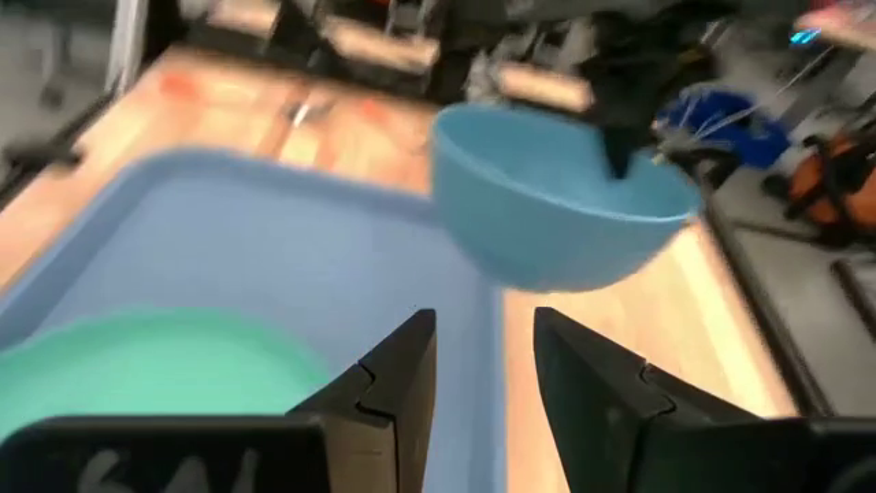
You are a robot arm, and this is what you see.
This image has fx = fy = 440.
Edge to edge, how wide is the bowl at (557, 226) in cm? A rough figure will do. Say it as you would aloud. Twelve centimetres
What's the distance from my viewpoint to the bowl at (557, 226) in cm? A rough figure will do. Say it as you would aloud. Nineteen centimetres
